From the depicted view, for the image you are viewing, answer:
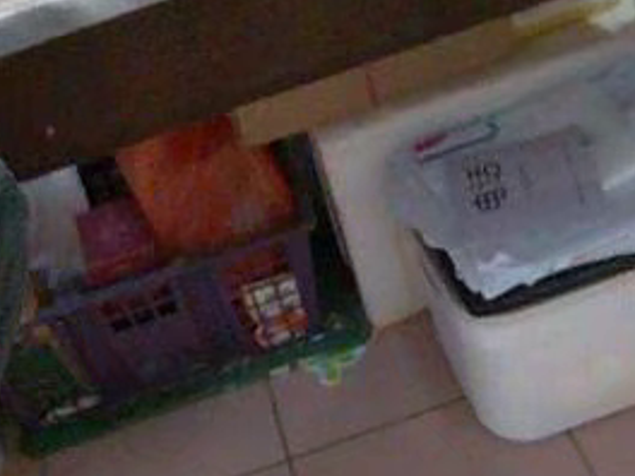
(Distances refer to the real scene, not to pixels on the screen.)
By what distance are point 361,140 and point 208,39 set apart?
59.7 cm

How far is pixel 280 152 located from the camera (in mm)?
1074

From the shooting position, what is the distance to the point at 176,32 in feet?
1.291

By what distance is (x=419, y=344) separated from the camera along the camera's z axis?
114.6cm

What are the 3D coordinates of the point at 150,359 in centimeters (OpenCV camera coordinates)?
(-19.2, 13.7, 112.9)

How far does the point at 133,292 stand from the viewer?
105.5cm

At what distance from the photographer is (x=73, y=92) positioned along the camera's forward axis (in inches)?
15.86

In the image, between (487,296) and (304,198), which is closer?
(487,296)

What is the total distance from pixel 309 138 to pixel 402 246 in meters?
0.170

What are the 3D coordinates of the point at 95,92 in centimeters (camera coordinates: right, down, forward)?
(-9.4, -6.2, 40.7)

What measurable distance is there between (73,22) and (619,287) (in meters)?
0.640

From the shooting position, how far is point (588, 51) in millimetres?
998

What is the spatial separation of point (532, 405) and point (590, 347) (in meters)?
0.086

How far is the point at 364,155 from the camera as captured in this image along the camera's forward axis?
1.003m

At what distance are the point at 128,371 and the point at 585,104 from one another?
0.584 meters

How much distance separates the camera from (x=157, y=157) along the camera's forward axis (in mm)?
1023

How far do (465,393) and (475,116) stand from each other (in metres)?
0.303

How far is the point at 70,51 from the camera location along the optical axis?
1.262 ft

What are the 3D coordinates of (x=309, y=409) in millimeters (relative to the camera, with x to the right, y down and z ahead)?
(-10, 189, 1114)
